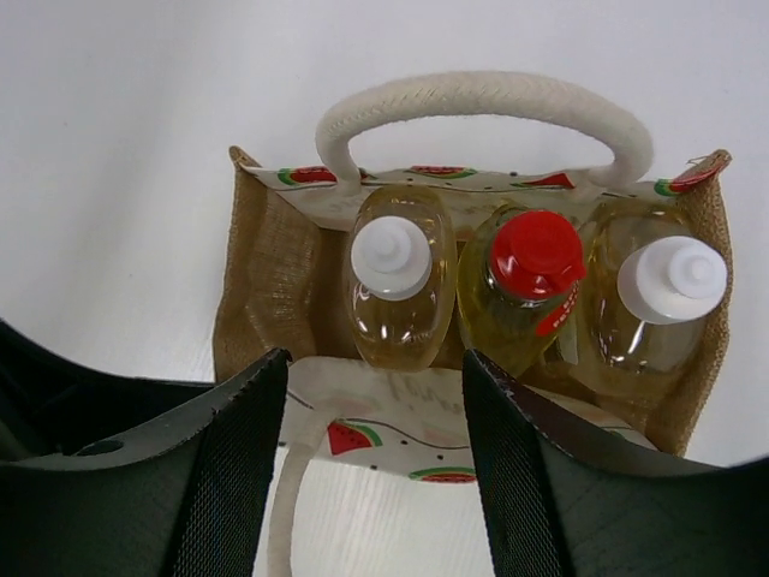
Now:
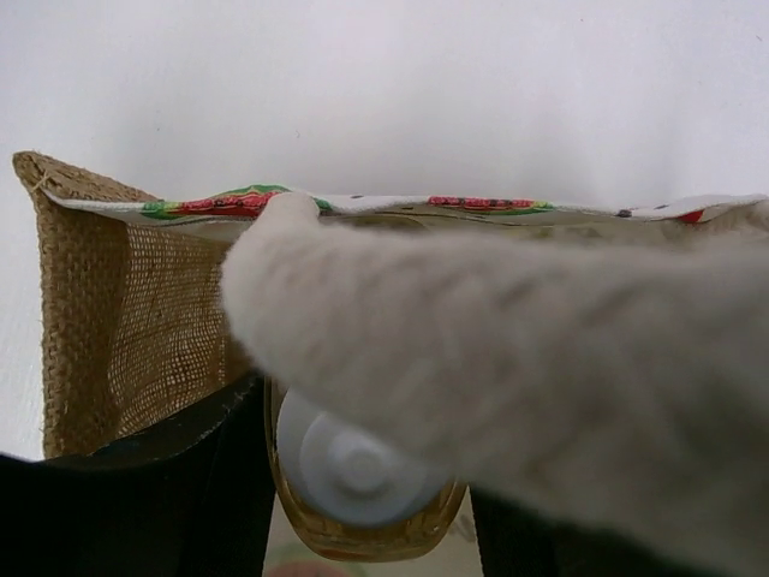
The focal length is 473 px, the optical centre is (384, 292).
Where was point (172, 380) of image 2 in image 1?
[276, 295]
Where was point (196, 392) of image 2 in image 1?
[289, 308]
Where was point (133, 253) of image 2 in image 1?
[267, 205]
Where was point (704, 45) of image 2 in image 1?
[680, 95]
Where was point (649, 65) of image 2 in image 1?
[634, 111]
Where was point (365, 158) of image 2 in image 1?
hidden
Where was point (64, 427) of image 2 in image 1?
[234, 274]
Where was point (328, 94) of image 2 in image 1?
[393, 135]
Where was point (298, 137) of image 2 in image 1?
[370, 164]
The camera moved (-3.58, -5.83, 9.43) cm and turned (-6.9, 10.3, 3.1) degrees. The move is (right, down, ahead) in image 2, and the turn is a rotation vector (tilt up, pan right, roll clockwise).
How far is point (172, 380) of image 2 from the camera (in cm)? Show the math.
Same point in image 1: (276, 295)
Lens distortion: small
With the camera's turn undone = (276, 295) rotated by (6.9, -10.3, -3.1) degrees = (179, 245)
Shift in y = 245 − 380 = -135 px
Pixels from centre = 245 − 292 = -47 px
Depth = (focal length × move down − pixels from centre × move ahead) / shift = (473 × (-5.83) − (-47) × 9.43) / (-135) = (-2757.59 − (-443.21)) / (-135) = -2314.38 / (-135) = 17.1 cm
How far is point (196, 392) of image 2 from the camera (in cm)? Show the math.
Same point in image 1: (289, 308)
Lens distortion: small
With the camera's turn undone = (289, 308) rotated by (6.9, -10.3, -3.1) degrees = (195, 258)
Shift in y = 258 − 392 = -134 px
Pixels from centre = 258 − 292 = -34 px
Depth = (focal length × move down − pixels from centre × move ahead) / shift = (473 × (-5.83) − (-34) × 9.43) / (-134) = (-2757.59 − (-320.62)) / (-134) = -2436.97 / (-134) = 18.2 cm
